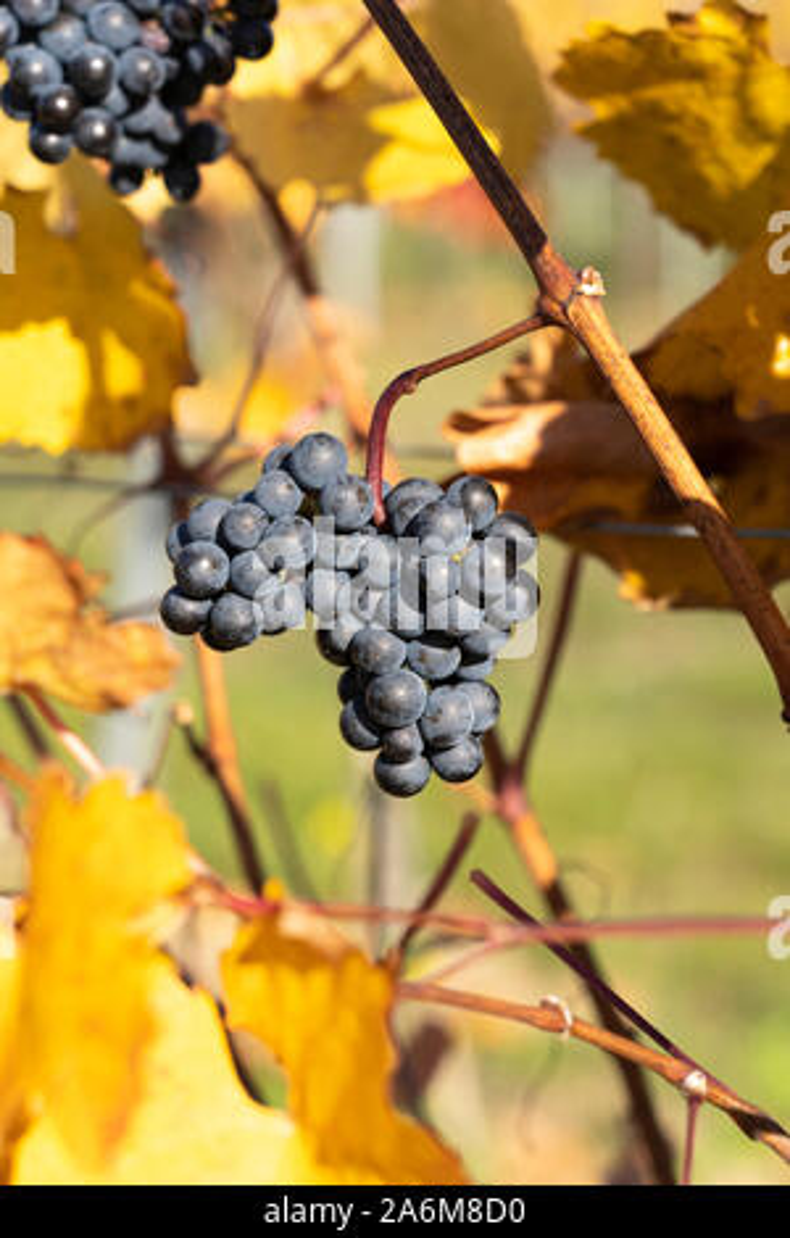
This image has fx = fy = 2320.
Along the viewing direction, how far away is the grape stem at (417, 380)?
[A] 114.8cm
[B] 56.7cm
[C] 232.2cm
[B]
Along the viewing direction, how far away is the yellowing grape leaf at (330, 1049)?
[A] 199.7cm
[B] 101.6cm
[C] 26.3cm
[D] 51.6cm
[D]
Along the viewing direction, how far away is the bunch of dark purple grapes at (367, 599)?
[A] 16.2cm
[B] 30.5cm
[C] 57.4cm
[C]
Along the viewing direction, how far away is the point at (233, 538)?
[A] 102.7cm
[B] 32.2cm
[C] 57.5cm
[D] 183.4cm
[C]
